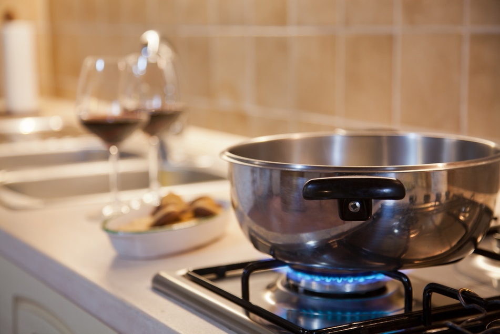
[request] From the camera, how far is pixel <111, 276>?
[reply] roughly 0.993 meters
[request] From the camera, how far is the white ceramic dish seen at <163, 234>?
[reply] roughly 1.032 meters
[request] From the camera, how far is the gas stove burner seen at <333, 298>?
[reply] roughly 0.894 meters
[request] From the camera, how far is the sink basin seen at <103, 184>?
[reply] roughly 1.513 meters
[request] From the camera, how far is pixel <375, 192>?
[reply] roughly 0.799 meters
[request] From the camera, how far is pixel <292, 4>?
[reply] roughly 1.535 meters
